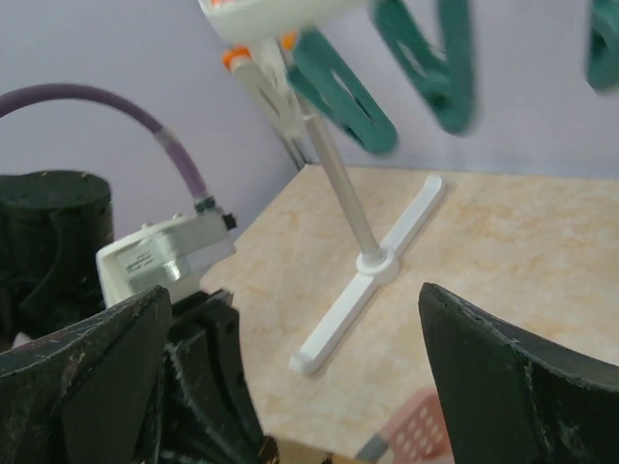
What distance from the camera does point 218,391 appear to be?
8.87 inches

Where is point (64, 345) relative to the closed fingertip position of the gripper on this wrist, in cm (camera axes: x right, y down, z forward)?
(-4.7, 0.3, -6.2)

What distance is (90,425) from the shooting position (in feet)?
0.299

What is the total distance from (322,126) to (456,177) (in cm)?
31.5

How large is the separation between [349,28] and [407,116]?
0.552 ft

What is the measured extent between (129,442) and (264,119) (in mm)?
849

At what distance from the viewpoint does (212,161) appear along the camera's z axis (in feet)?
2.716

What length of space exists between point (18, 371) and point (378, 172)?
75.8 cm

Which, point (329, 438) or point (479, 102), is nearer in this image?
point (329, 438)

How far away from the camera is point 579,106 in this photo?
523 millimetres

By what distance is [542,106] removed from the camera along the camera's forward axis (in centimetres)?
55.3

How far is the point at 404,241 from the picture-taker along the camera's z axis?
24.11 inches

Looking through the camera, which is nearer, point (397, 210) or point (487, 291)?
point (487, 291)

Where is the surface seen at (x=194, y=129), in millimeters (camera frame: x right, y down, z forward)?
(-218, -195, 792)

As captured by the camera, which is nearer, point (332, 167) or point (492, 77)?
point (332, 167)

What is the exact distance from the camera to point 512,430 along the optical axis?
8.5cm

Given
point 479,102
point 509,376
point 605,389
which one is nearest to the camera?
point 605,389

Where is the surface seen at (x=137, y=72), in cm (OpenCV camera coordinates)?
(-29.1, -27.0, 70.5)

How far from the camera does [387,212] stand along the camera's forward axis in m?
0.698

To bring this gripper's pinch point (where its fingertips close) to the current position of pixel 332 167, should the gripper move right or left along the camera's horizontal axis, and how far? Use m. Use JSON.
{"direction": "right", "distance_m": 0.032}

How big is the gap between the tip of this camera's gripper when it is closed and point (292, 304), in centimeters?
49.3

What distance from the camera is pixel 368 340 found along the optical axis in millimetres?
524

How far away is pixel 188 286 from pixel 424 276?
40.5 cm

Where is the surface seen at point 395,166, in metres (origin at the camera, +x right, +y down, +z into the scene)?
(0.160, -0.122, 0.784)

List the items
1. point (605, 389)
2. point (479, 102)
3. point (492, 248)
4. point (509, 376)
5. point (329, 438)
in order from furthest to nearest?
point (479, 102) → point (492, 248) → point (329, 438) → point (509, 376) → point (605, 389)

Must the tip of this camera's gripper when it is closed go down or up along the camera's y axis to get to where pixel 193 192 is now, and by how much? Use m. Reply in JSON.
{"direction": "up", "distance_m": 0.043}

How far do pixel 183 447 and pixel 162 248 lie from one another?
0.116 m
